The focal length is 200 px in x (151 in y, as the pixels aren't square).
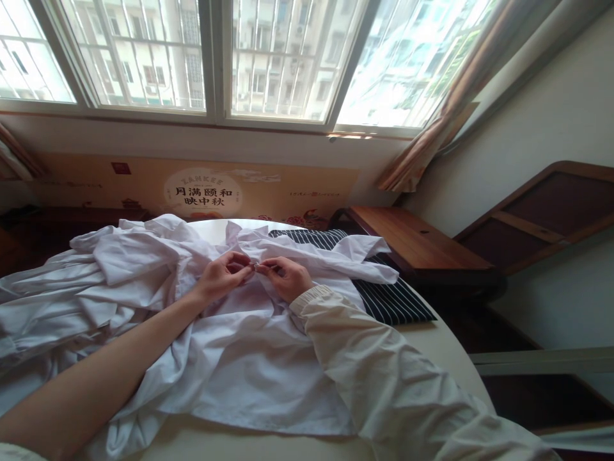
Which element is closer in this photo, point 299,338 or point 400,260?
point 299,338

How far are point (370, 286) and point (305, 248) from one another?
18.3cm

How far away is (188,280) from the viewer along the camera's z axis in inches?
14.68

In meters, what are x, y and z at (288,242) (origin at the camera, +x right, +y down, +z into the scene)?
(-0.051, 0.041, 0.538)

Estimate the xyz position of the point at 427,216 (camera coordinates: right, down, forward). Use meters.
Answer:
(0.740, -0.122, 1.559)

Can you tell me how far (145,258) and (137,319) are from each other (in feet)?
0.46

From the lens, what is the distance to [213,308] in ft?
1.16

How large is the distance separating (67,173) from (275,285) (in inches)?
65.25

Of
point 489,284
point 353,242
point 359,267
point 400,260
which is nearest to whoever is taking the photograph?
point 359,267

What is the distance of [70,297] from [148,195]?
130.3 cm

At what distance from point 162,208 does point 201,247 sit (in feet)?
4.04

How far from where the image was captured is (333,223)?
170.7 centimetres

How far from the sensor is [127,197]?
1167mm

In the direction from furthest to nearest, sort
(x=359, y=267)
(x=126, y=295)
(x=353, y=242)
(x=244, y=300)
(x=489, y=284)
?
(x=489, y=284) → (x=353, y=242) → (x=359, y=267) → (x=244, y=300) → (x=126, y=295)

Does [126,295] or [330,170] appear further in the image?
[330,170]

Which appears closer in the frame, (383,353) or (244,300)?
(383,353)

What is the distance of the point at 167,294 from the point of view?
0.33m

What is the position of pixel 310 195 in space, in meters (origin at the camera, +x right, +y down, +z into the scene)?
(0.013, -0.341, 1.557)

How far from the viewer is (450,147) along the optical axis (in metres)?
1.49

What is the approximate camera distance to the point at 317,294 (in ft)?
1.22

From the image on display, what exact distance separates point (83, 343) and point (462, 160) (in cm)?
195.1

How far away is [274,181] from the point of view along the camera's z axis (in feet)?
4.56

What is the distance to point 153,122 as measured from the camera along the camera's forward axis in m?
0.98
